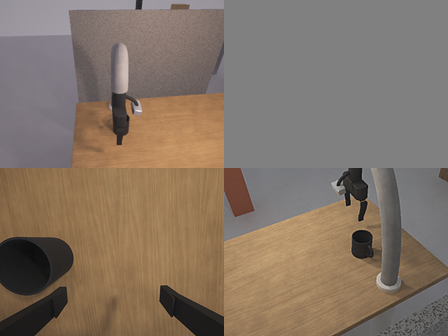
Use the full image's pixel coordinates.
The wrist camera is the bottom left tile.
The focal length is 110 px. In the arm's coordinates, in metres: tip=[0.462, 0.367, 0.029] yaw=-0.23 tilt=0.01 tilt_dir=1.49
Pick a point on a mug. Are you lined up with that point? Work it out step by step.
Mug: pixel (30, 263)
Spot straight below the gripper: (112, 269)
Error right in the image ~ -0.162 m
Error up in the image ~ 0.018 m
Image right, in the arm's axes = (cos(yaw), sin(yaw)) = (cos(-0.23), sin(-0.23)) = (0.974, -0.228)
Image up, in the arm's axes = (-sin(yaw), cos(yaw)) = (0.228, 0.974)
Move = error right * image right + error up * image up = -0.162 * (0.974, -0.228) + 0.018 * (0.228, 0.974) = (-0.154, 0.054) m
Goal = tip + move = (0.462, 0.367) + (-0.154, 0.054) = (0.308, 0.421) m
Distance to move = sqrt((-0.154)**2 + 0.054**2) = 0.163 m
Lined up (within 0.02 m)? 0.163 >= 0.02, so no
